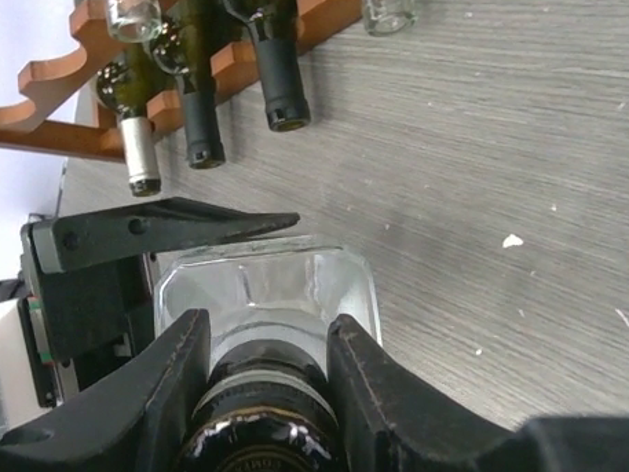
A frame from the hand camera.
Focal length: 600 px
i need the depth for pixel [578, 143]
Options: 476 millimeters | 758 millimeters | 299 millimeters
299 millimeters
How much farther than pixel [531, 270] is pixel [86, 59] from the camera?
Options: 371 millimeters | 88 millimeters | 181 millimeters
88 millimeters
Give an estimate of the distance between pixel [531, 270] and pixel [86, 59].
Options: 571 millimeters | 315 millimeters
315 millimeters
Quick one: depth of pixel [380, 303]?
Options: 1166 millimeters | 666 millimeters | 380 millimeters | 217 millimeters
380 millimeters
Who is nearer to the camera, pixel [591, 57] or pixel [277, 408]?
Options: pixel [591, 57] | pixel [277, 408]
pixel [277, 408]
Estimate how far from the lens pixel [453, 427] is.
Options: 76 millimeters | 35 millimeters | 163 millimeters | 16 millimeters
76 millimeters
